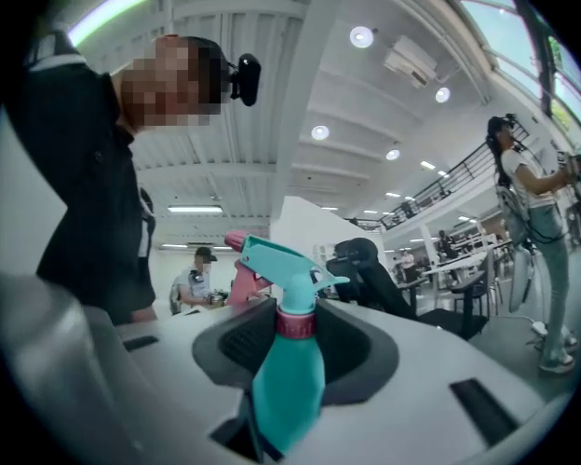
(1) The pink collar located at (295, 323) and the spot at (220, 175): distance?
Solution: 2.42m
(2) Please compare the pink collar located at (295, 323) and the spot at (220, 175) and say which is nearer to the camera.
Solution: The pink collar located at (295, 323)
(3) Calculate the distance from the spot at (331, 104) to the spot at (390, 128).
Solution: 2.53m
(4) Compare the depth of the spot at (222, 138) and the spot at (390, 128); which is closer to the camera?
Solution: The spot at (222, 138)
